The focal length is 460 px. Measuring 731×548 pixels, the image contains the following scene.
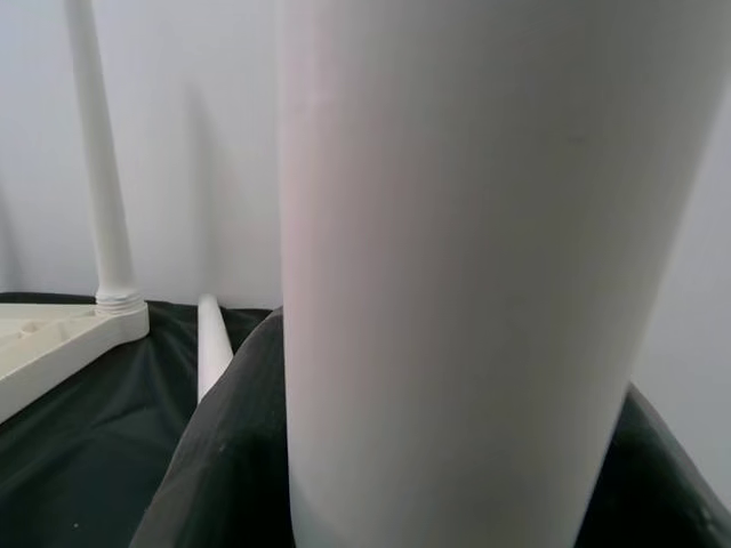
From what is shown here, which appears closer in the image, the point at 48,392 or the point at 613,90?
the point at 613,90

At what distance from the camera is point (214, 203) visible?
1.976 feet

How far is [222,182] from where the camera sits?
0.595 m

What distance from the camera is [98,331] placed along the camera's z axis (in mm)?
500

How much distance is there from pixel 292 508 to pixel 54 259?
777 mm

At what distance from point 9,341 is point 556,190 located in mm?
599

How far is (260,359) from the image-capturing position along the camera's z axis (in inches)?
2.71

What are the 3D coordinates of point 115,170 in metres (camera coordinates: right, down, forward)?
(-0.282, -0.109, 0.517)

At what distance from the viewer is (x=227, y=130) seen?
582 mm

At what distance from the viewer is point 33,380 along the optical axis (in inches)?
15.98

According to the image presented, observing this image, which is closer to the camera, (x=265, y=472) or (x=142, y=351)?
(x=265, y=472)

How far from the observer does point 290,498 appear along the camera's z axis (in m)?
0.063

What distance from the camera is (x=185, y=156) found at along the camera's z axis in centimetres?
60.1

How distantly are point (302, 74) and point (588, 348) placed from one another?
4.6 centimetres

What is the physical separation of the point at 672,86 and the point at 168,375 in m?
0.456

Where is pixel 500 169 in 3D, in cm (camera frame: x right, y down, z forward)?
(1.4, -1.0, 4.7)

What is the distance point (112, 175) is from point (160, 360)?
0.215 m

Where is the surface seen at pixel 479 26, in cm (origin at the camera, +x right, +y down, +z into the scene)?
(1.1, -2.3, 4.3)

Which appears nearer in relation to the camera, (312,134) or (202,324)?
(312,134)

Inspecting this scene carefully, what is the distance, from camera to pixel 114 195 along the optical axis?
0.517m

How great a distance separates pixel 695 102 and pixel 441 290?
0.033m
